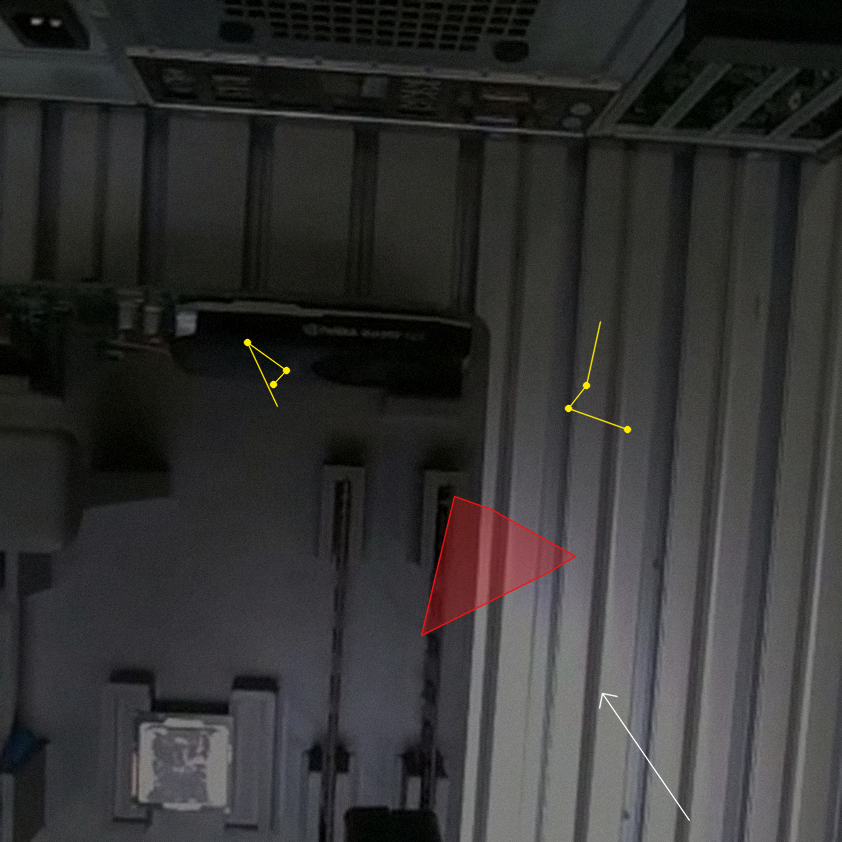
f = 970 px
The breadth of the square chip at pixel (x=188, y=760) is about 3.5 cm.
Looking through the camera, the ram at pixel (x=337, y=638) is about 35.8 cm away.
